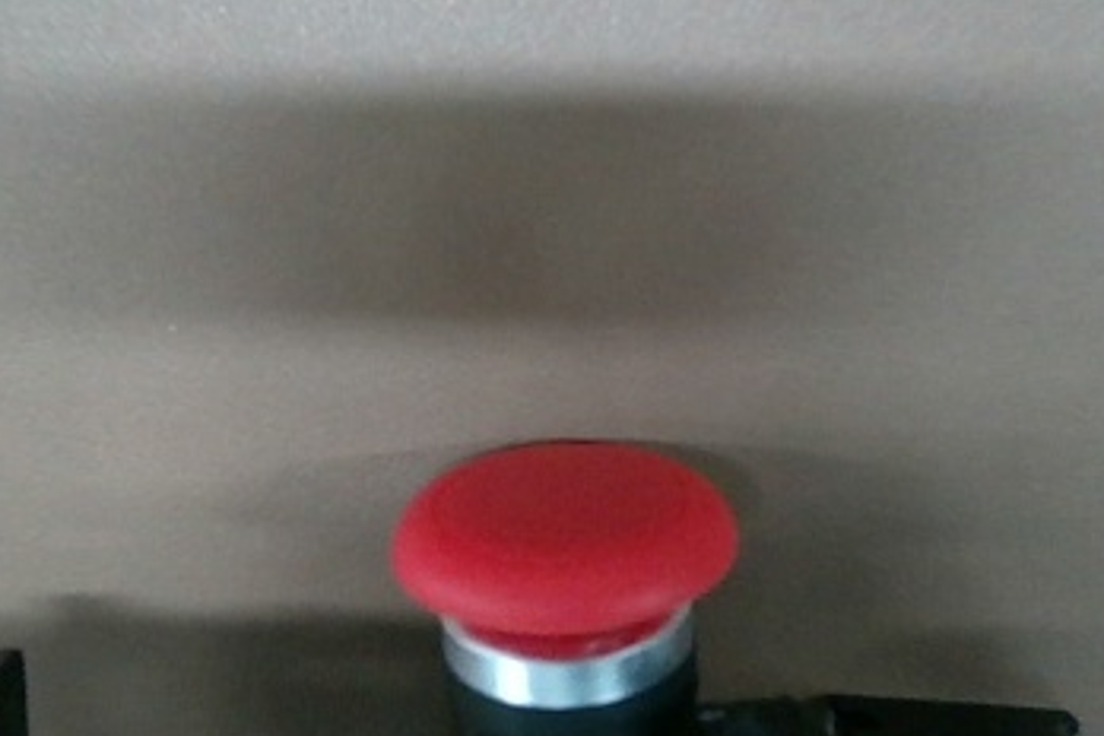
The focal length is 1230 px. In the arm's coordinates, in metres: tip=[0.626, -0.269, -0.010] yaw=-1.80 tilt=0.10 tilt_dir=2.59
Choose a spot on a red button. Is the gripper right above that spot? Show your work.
Red button: pixel (566, 629)
Spot straight below the gripper: (389, 681)
Error right in the picture ≈ 0.023 m
Error up in the picture ≈ 0.025 m
Picture right, in the arm's axes = (cos(yaw), sin(yaw)) = (cos(-1.80), sin(-1.80)) = (-0.227, -0.974)
Picture up, in the arm's axes = (-sin(yaw), cos(yaw)) = (0.974, -0.227)
Move = error right × picture right + error up × picture up = 0.023 × (-0.227, -0.974) + 0.025 × (0.974, -0.227) = (0.019, -0.028) m
New position = tip + move = (0.626, -0.269) + (0.019, -0.028) = (0.645, -0.297) m
Distance to move = √(0.019² + (-0.028)²) = 0.034 m
Lined up (within 0.02 m)? 0.034 ≥ 0.02, so no
